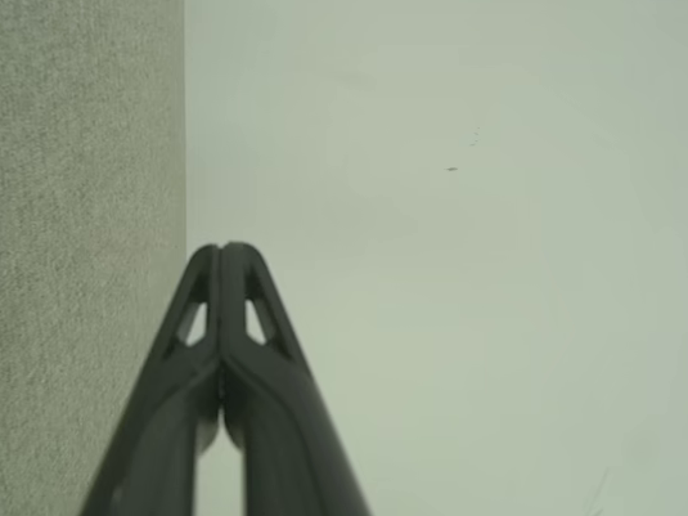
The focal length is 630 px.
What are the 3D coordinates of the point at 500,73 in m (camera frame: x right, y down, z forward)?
(0.084, -0.101, 0.360)

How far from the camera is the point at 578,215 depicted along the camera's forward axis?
1.290ft

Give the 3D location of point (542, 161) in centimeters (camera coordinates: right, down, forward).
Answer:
(10.8, -5.5, 37.9)

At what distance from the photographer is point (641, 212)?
0.398m

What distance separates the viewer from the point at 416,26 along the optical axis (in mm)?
348

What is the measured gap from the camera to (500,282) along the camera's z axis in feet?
1.361

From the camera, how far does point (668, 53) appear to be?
356 mm

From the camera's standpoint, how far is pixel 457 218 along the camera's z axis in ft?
1.303

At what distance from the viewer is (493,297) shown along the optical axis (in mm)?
420

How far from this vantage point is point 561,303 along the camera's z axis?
424 millimetres

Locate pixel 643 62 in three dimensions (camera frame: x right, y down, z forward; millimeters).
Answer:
(154, -103, 356)

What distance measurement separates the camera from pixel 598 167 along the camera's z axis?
0.381 meters
